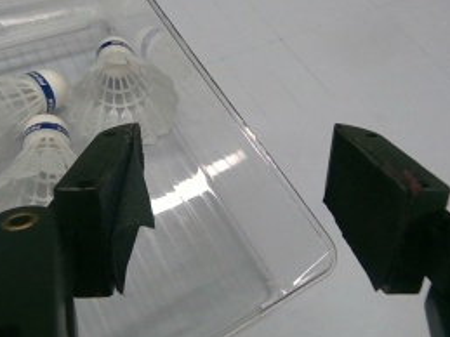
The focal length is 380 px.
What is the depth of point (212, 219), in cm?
22.9
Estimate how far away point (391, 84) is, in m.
0.316
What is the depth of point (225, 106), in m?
0.274
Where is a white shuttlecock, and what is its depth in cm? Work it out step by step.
Location: (124, 94)
Opposite edges: (85, 77), (169, 128)
Apparent span = √((169 − 85)² + (128 − 77)²) = 98 px
Physical span ≈ 6.1 cm
Distance = focal length × physical span ÷ apparent span = 380 × 6.1 ÷ 98 = 23.7 cm
